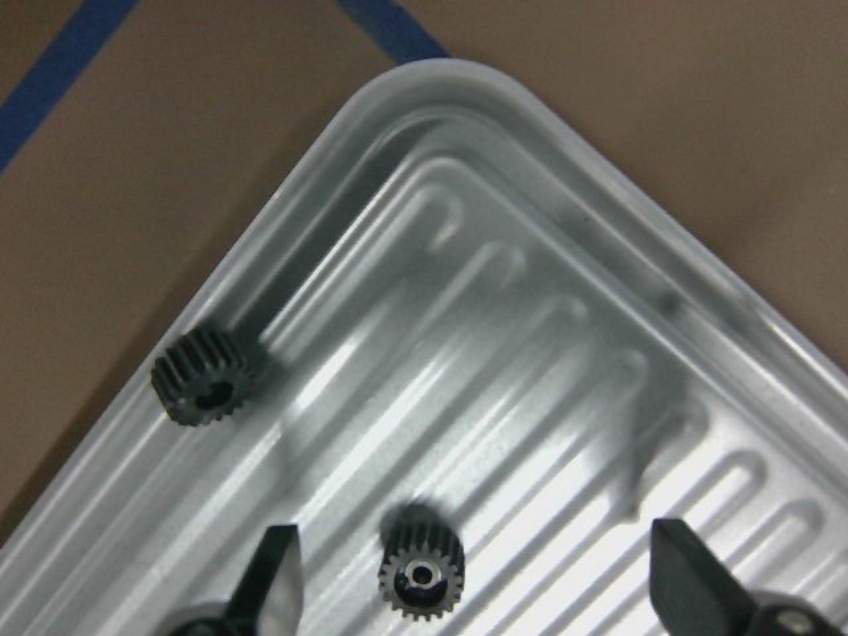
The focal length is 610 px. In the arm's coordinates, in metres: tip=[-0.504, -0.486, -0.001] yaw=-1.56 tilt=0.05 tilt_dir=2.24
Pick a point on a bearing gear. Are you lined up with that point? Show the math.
Bearing gear: at (202, 383)
Spot straight below the gripper: (473, 544)
Error right in the image ≈ -0.060 m
Error up in the image ≈ 0.048 m
Image right, in the arm's axes = (cos(yaw), sin(yaw)) = (cos(-1.56), sin(-1.56)) = (0.011, -1.000)
Image up, in the arm's axes = (-sin(yaw), cos(yaw)) = (1.000, 0.011)
Move = error right × image right + error up × image up = -0.060 × (0.011, -1.000) + 0.048 × (1.000, 0.011) = (0.047, 0.061) m
Target = tip + move = (-0.504, -0.486) + (0.047, 0.061) = (-0.457, -0.425) m
Length of the move = √(0.047² + 0.061²) = 0.077 m
Lined up (within 0.02 m)? 0.077 ≥ 0.02, so no
